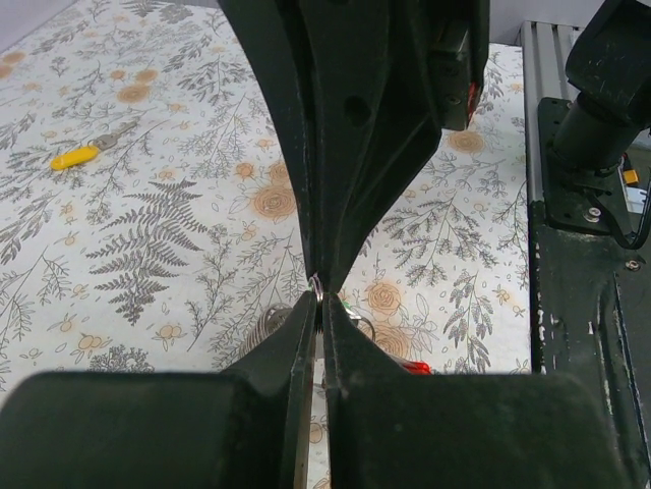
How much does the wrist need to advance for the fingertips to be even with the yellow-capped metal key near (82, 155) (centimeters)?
25.9 centimeters

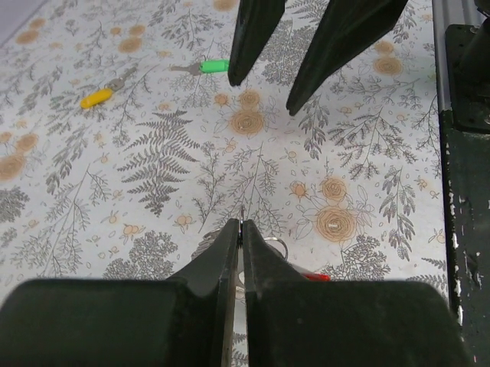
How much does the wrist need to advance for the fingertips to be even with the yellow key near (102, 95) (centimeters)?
29.5 centimeters

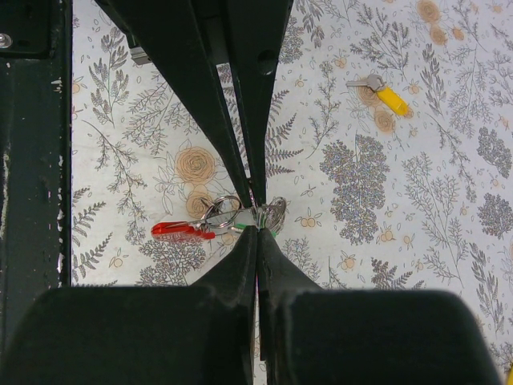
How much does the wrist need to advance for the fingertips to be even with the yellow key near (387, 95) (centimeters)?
26.5 centimeters

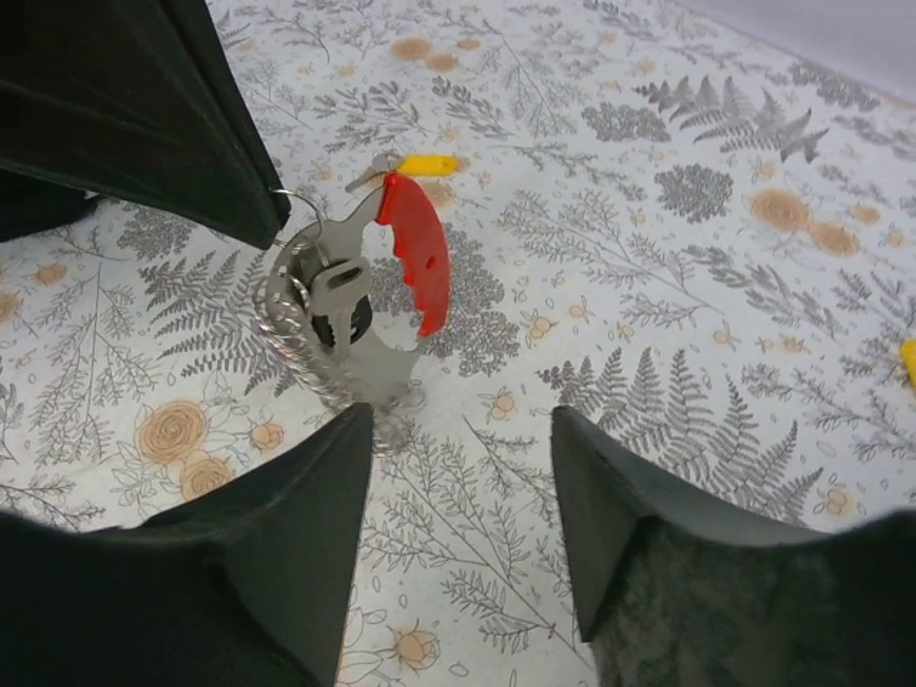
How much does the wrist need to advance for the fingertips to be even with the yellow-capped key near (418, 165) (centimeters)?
30.4 centimeters

